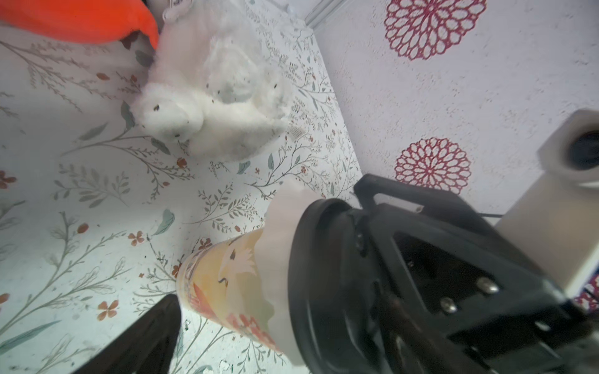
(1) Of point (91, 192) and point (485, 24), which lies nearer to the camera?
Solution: point (91, 192)
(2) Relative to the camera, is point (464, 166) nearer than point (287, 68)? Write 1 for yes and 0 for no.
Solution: 0
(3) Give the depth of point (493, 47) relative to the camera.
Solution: 0.458 m
